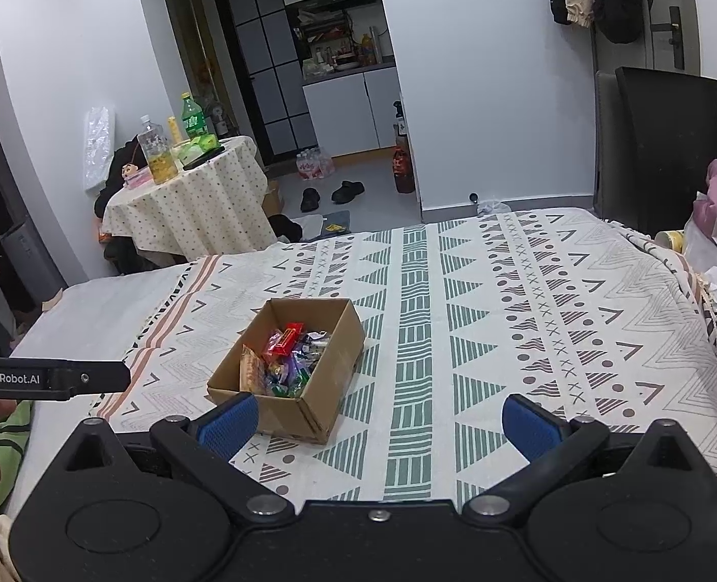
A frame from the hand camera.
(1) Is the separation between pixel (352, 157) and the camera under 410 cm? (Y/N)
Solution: Y
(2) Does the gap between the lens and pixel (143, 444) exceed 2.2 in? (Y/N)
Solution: Y
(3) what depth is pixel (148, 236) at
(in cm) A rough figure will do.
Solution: 109 cm
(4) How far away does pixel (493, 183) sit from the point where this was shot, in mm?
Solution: 1742 mm
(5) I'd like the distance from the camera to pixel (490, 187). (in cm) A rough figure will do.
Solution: 176 cm
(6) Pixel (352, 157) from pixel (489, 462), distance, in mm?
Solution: 2885 mm
